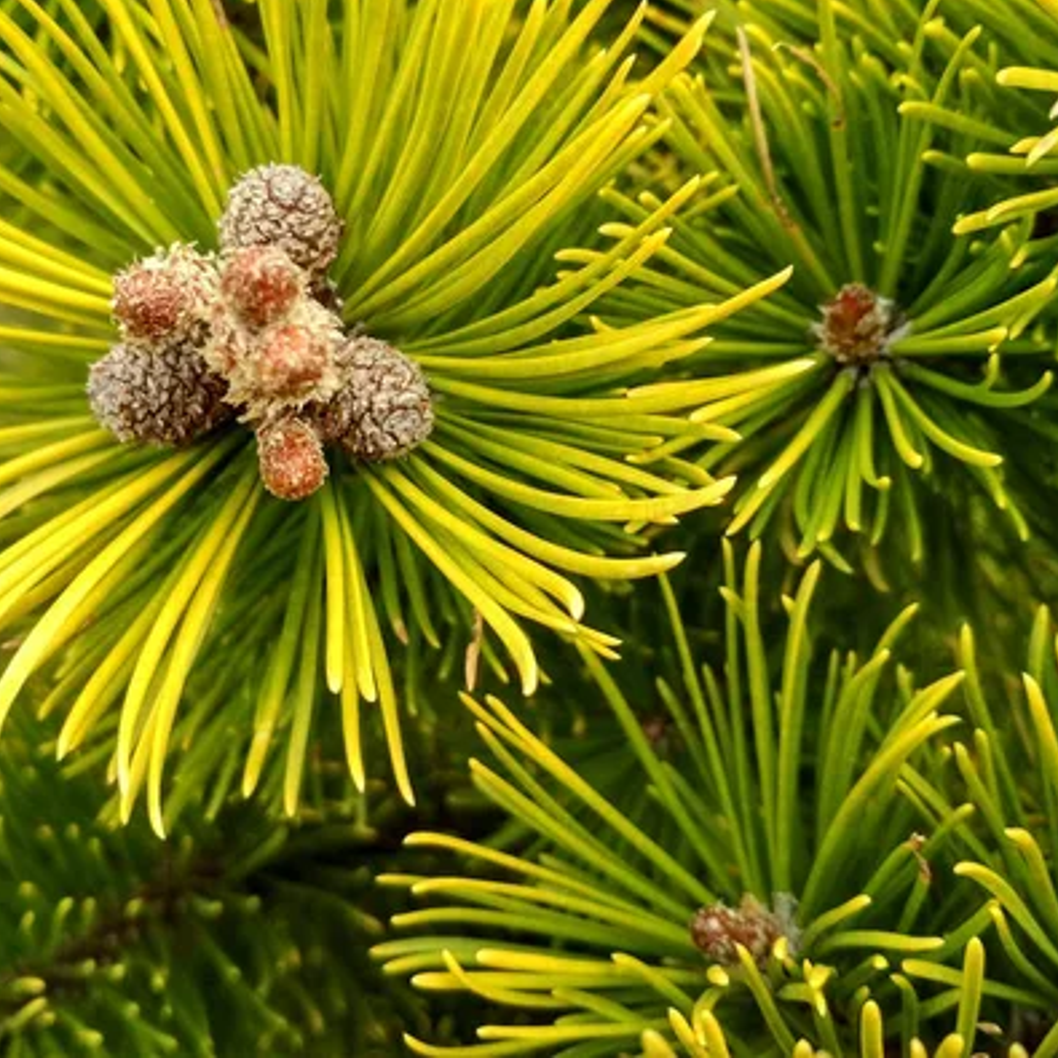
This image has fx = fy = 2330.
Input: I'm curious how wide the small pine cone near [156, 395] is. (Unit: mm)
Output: Approximately 8 millimeters
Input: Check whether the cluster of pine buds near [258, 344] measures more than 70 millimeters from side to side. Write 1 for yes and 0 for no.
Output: 0
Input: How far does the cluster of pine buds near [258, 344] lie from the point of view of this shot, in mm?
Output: Approximately 185 millimeters
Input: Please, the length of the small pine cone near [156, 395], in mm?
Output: Approximately 12 millimeters
